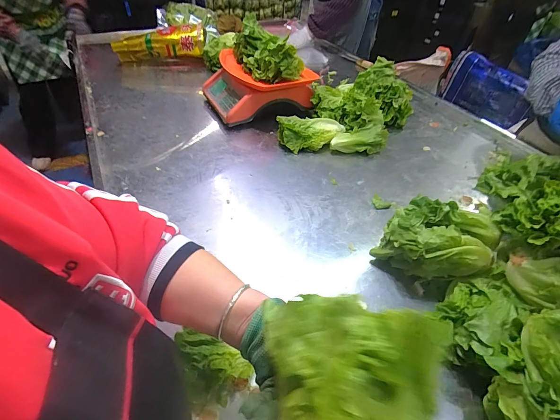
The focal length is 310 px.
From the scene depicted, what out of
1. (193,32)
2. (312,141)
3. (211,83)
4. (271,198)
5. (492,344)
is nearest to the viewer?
(492,344)

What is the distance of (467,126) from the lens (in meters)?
0.99

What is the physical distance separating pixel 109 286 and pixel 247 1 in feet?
8.00

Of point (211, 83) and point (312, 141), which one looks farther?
point (211, 83)

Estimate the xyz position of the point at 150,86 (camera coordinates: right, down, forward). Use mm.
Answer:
(-475, -451, 1124)

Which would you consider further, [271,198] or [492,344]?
[271,198]

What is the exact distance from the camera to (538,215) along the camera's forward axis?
40.4cm

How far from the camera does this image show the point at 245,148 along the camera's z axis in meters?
0.84

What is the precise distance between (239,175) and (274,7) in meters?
2.04

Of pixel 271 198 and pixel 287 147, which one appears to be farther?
pixel 287 147

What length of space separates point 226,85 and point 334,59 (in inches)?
29.18

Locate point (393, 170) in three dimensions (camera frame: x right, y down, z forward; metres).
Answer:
(0.300, -0.104, 0.810)

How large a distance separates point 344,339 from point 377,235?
0.43 meters

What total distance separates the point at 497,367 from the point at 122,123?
1.00m

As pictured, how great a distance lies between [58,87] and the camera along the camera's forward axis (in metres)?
1.74

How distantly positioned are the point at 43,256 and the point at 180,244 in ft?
0.55

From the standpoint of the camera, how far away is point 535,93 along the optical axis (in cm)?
77.7

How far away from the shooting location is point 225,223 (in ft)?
2.07

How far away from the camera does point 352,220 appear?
2.141ft

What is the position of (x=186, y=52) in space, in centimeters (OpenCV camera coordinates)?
(-35.9, -60.6, 118.1)

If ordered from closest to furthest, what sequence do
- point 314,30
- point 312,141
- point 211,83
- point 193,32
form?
point 312,141, point 211,83, point 193,32, point 314,30

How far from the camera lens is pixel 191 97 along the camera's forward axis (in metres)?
1.07

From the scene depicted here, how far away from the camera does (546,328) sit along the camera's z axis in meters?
0.34
